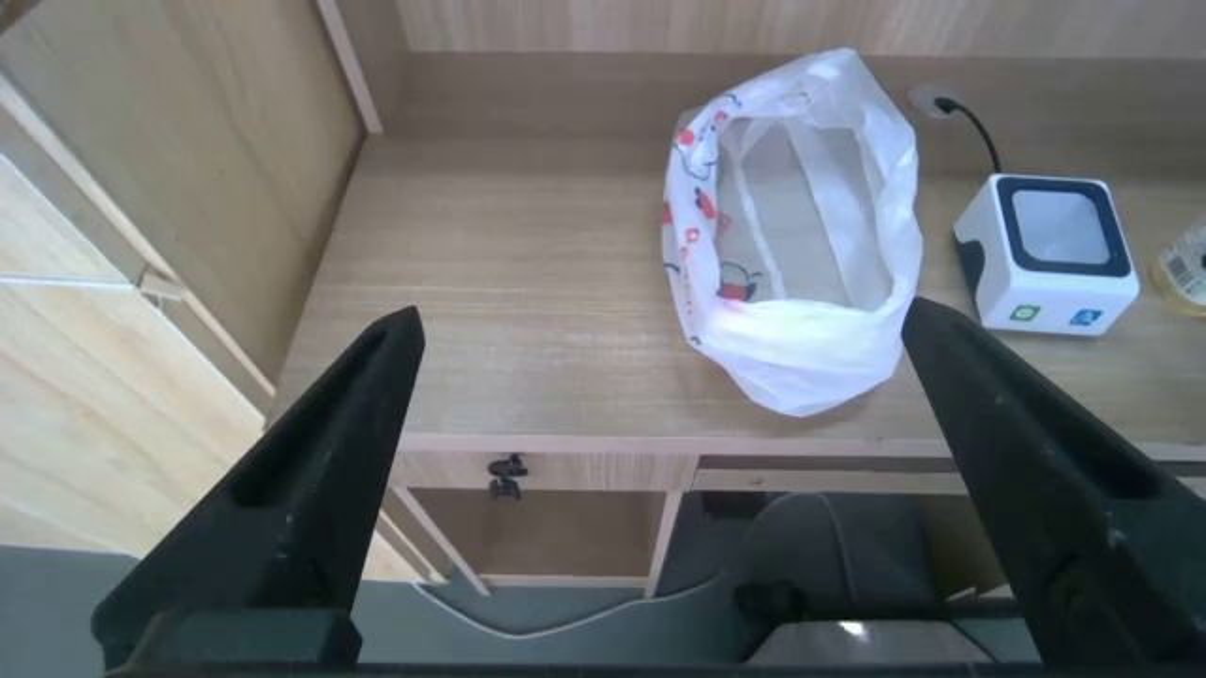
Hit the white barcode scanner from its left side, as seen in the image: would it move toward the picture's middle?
No.
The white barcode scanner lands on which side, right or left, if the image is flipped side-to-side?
Left.
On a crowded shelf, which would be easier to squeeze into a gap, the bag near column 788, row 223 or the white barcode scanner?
The white barcode scanner.
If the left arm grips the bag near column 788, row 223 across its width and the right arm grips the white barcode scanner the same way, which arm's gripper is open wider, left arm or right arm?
Left arm.
